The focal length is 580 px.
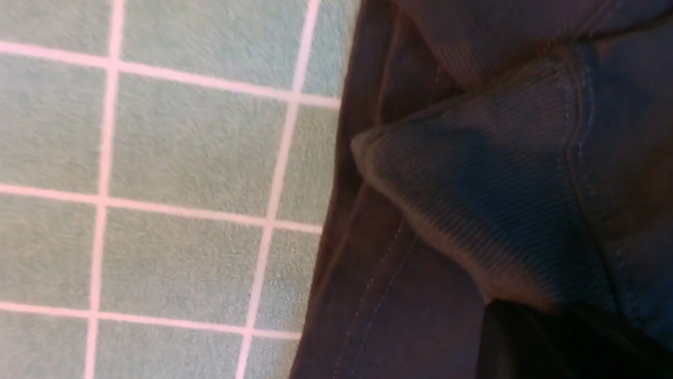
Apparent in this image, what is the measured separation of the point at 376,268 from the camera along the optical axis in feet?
0.570

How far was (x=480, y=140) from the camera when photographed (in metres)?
0.148

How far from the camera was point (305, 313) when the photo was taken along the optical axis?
186 mm

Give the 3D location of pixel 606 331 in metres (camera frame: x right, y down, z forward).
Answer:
(0.045, 0.024, 0.100)

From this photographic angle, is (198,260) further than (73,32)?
Yes

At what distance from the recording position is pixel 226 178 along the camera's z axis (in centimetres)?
16.5

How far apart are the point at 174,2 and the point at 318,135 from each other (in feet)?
0.166

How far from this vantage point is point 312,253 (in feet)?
0.582

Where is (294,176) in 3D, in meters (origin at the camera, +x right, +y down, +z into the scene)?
(-0.012, -0.004, 0.167)

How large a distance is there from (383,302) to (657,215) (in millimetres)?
76

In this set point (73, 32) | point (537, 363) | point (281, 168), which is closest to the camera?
point (537, 363)

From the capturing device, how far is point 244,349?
0.188 meters

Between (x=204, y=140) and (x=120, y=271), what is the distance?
0.049m

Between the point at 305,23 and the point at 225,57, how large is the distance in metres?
0.023

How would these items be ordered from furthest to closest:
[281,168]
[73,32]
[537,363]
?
[281,168] > [73,32] > [537,363]

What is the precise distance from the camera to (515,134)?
0.485 feet

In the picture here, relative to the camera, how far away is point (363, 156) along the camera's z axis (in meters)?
0.152

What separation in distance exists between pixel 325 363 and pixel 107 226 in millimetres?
79

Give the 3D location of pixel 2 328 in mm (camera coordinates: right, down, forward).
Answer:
(-102, 43, 175)

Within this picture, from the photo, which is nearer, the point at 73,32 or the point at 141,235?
the point at 73,32

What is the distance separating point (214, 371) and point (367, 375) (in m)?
0.050

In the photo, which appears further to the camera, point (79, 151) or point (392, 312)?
point (392, 312)

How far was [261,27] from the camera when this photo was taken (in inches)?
5.92
